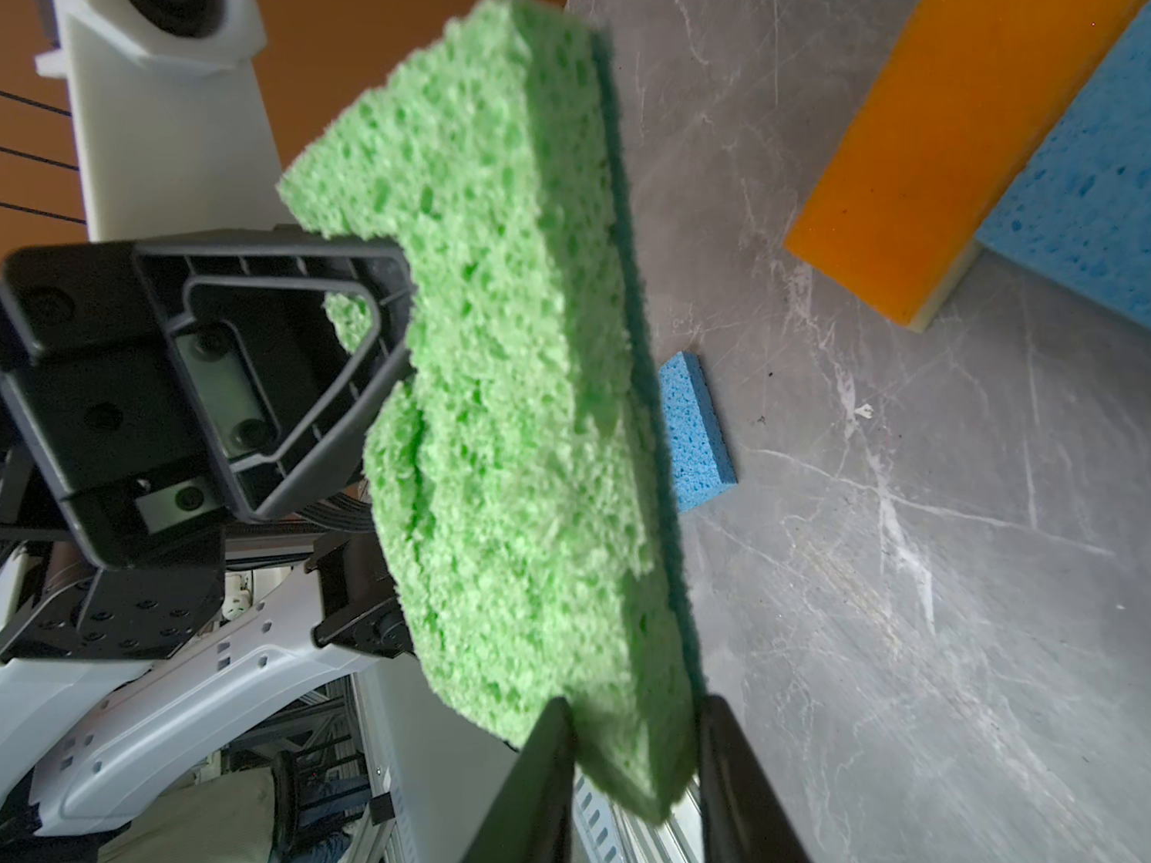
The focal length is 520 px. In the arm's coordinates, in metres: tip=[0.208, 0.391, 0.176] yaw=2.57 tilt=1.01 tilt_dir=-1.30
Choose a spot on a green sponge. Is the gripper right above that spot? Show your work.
Green sponge: pixel (515, 454)
Going straight down, the gripper lands at: (949, 602)
Error right in the picture ≈ 0.002 m
Error up in the picture ≈ 0.044 m
Picture right, in the arm's axes = (cos(yaw), sin(yaw)) = (cos(2.57), sin(2.57)) = (-0.841, 0.541)
Picture up, in the arm's axes = (-sin(yaw), cos(yaw)) = (-0.541, -0.841)
Move = error right · picture right + error up · picture up = 0.002 · (-0.841, 0.541) + 0.044 · (-0.541, -0.841) = (-0.025, -0.036) m
Goal = tip + move = (0.208, 0.391) + (-0.025, -0.036) = (0.183, 0.355) m
Length of the move = √((-0.025)² + (-0.036)²) = 0.044 m
Lined up (within 0.02 m)? 0.044 ≥ 0.02, so no
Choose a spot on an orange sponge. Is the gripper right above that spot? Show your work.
Orange sponge: pixel (1003, 43)
Going straight down, the gripper lands at: (949, 602)
Error right in the picture ≈ 0.039 m
Error up in the picture ≈ 0.180 m
Picture right, in the arm's axes = (cos(yaw), sin(yaw)) = (cos(2.57), sin(2.57)) = (-0.841, 0.541)
Picture up, in the arm's axes = (-sin(yaw), cos(yaw)) = (-0.541, -0.841)
Move = error right · picture right + error up · picture up = 0.039 · (-0.841, 0.541) + 0.180 · (-0.541, -0.841) = (-0.130, -0.130) m
Goal = tip + move = (0.208, 0.391) + (-0.130, -0.130) = (0.078, 0.261) m
Length of the move = √((-0.130)² + (-0.130)²) = 0.184 m
Lined up (within 0.02 m)? 0.184 ≥ 0.02, so no
